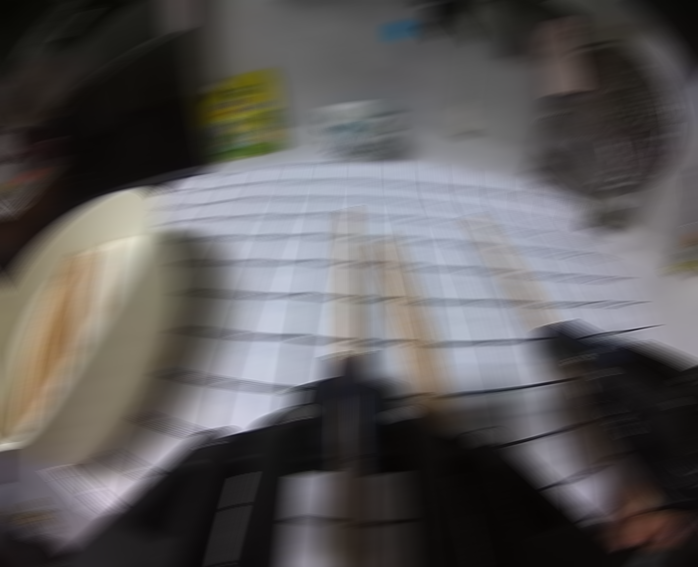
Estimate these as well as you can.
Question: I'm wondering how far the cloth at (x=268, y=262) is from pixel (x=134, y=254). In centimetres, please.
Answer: 15.1

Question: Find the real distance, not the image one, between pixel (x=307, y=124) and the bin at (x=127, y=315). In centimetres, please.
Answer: 47.1

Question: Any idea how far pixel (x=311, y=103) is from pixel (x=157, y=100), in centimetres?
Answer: 29.8

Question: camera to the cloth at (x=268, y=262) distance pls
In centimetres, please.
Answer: 23.6

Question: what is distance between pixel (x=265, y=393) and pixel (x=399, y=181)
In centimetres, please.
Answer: 30.2

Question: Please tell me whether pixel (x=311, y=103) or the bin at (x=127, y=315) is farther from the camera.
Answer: pixel (x=311, y=103)

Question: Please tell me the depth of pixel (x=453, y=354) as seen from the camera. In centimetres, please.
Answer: 17.3

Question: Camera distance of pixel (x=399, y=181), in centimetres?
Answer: 33.9

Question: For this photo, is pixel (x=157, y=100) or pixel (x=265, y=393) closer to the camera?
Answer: pixel (x=265, y=393)

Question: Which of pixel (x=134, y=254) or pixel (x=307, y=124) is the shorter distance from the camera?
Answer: pixel (x=134, y=254)

